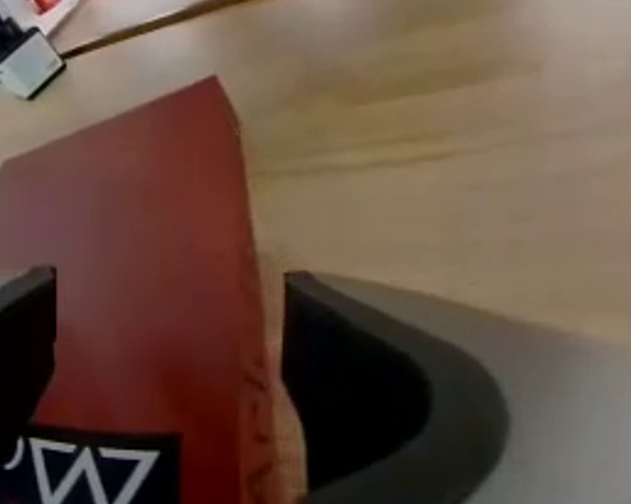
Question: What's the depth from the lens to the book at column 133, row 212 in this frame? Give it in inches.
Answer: 5.8 inches

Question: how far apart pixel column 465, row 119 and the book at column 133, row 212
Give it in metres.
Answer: 0.155 metres

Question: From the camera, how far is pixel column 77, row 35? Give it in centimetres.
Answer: 41.3 centimetres

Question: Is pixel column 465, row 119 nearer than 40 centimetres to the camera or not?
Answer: Yes

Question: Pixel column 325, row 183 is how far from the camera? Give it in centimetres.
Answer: 17.4 centimetres

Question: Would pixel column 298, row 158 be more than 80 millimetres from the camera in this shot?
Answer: Yes

